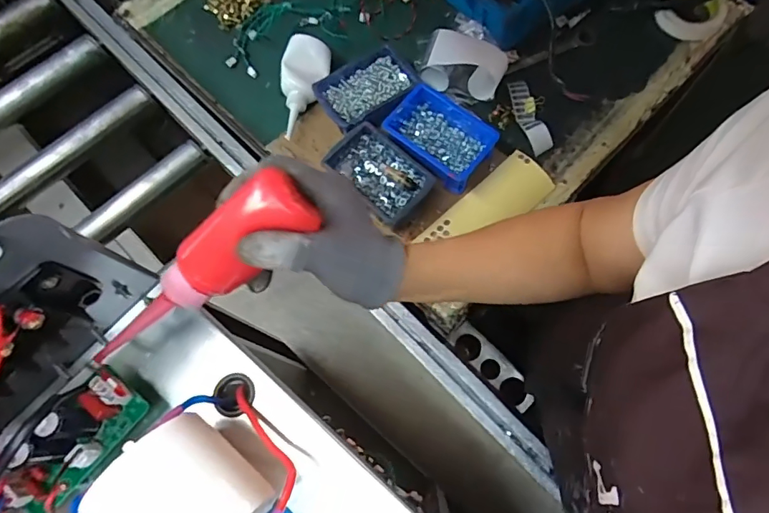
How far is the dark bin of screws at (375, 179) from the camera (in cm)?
69.4
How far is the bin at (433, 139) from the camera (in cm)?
71.2
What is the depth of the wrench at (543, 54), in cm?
79.6
